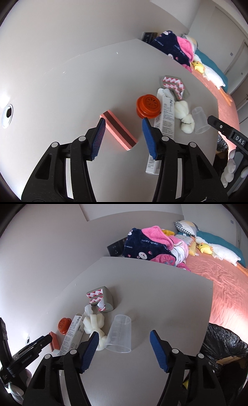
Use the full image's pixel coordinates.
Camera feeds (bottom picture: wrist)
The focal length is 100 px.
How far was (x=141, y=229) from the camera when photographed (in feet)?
1.187

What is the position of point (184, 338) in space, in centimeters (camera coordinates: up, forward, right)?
(-5.0, 13.4, 10.2)

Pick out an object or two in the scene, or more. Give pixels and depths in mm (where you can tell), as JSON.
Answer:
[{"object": "foam", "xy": [94, 323], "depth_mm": 170}, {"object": "clear cup", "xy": [120, 335]}, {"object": "carton", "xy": [72, 332], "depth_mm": 172}, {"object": "bed", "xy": [224, 284]}, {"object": "black bag", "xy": [224, 343]}]

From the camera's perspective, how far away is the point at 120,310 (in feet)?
0.670

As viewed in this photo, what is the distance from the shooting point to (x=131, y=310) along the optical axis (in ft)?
0.649

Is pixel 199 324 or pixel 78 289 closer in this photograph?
pixel 199 324

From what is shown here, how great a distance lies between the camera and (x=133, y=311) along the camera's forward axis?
7.66 inches

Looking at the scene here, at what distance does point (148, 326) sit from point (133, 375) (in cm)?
9.0

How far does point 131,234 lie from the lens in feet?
1.287

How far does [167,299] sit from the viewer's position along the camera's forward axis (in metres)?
0.186

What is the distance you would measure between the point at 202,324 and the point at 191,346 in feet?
0.164

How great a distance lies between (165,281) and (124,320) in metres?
0.148

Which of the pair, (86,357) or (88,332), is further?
(88,332)

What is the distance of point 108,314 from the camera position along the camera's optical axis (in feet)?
0.682

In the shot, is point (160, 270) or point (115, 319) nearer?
point (115, 319)

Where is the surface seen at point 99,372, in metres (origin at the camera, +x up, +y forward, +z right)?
(-0.114, 0.138, -0.044)

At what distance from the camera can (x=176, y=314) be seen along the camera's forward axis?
6.42 inches

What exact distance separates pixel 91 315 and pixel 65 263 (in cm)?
31.3
